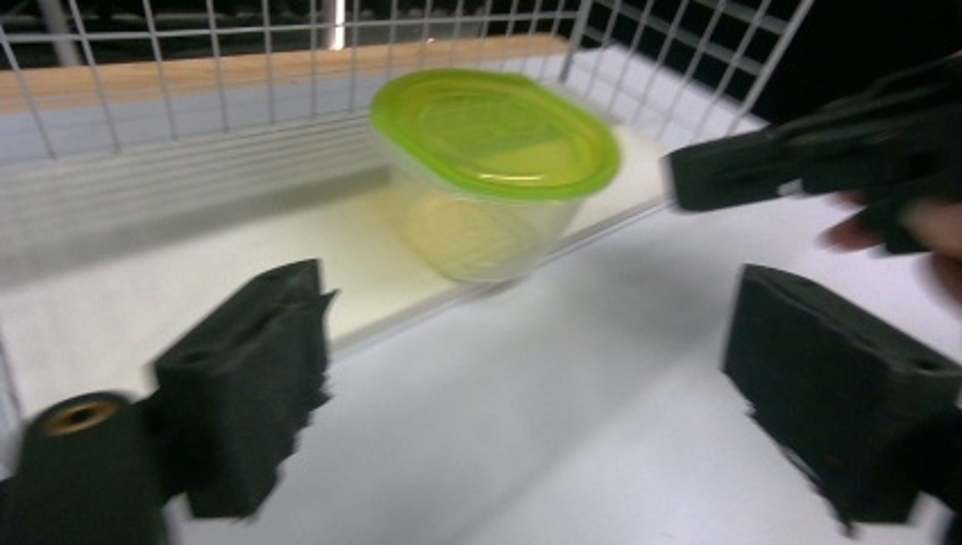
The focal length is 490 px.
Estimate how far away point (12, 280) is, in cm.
17.7
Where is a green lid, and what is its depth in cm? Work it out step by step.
Location: (493, 132)
Opposite edges: (373, 120), (619, 149)
Span in the image = sqrt((619 - 373)^2 + (149 - 120)^2) = 248 px
True span: about 10.4 cm
Distance = focal length * true span / span in the image = 490 * 10.4 / 248 = 20.5 cm
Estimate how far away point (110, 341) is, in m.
0.168
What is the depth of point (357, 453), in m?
0.174
